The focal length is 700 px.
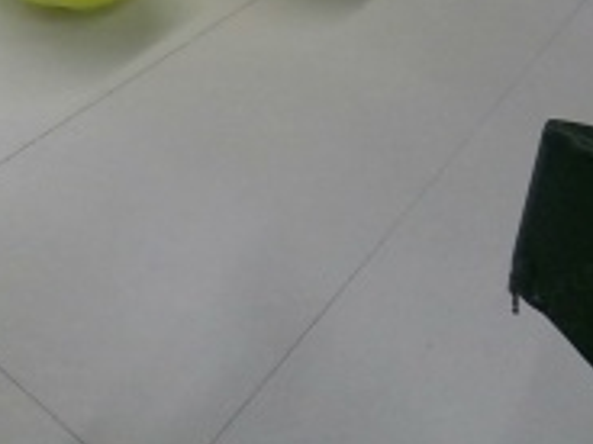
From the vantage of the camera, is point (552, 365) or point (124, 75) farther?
point (124, 75)

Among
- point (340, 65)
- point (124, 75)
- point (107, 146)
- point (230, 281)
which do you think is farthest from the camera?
point (340, 65)

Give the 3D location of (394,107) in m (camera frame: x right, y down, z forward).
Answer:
(0.029, -0.036, 0.225)

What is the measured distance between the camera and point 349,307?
0.17 meters

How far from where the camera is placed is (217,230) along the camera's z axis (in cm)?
17.4

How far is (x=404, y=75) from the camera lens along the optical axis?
23.8 centimetres

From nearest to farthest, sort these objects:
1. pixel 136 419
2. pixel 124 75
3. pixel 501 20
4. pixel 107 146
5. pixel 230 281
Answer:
pixel 136 419 → pixel 230 281 → pixel 107 146 → pixel 124 75 → pixel 501 20

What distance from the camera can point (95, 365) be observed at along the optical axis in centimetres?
14.1

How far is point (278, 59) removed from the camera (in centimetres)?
23.0

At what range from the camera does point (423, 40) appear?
0.26 m

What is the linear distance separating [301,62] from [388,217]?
0.227 feet

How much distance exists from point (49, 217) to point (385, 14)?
154mm

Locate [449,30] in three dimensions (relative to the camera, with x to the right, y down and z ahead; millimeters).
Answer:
(54, -69, 264)

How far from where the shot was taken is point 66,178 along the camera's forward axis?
0.17 meters

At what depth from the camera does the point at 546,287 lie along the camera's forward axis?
0.10 meters

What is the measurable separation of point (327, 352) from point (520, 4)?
0.19m

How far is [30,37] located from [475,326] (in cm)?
15.7

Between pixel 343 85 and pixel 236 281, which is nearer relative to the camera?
pixel 236 281

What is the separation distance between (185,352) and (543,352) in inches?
3.23

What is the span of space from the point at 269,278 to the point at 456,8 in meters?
0.16

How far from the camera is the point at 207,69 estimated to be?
8.63 inches

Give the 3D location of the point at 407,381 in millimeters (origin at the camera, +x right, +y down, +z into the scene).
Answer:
(23, 34, 157)

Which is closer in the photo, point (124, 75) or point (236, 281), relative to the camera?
point (236, 281)
